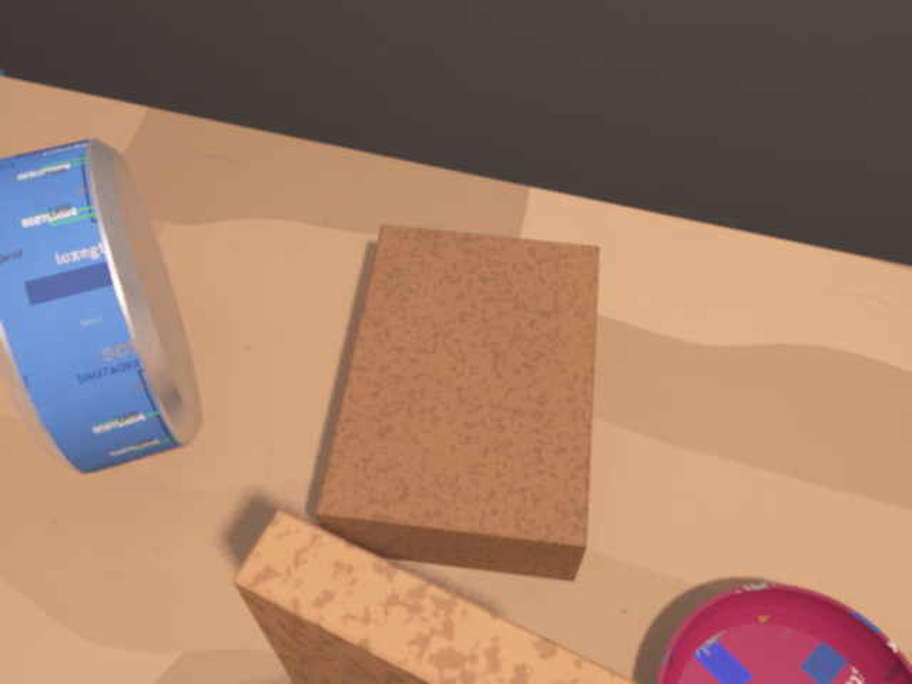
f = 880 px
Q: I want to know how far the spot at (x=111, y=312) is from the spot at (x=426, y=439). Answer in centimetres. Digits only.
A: 8.4
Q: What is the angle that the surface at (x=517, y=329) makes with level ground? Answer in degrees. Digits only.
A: 0
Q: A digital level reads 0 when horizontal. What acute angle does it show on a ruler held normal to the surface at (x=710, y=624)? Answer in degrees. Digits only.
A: 31
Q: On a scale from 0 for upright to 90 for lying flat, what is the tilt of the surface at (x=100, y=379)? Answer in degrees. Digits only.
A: 28
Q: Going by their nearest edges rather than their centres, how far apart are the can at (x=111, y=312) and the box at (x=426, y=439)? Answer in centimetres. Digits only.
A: 3.6
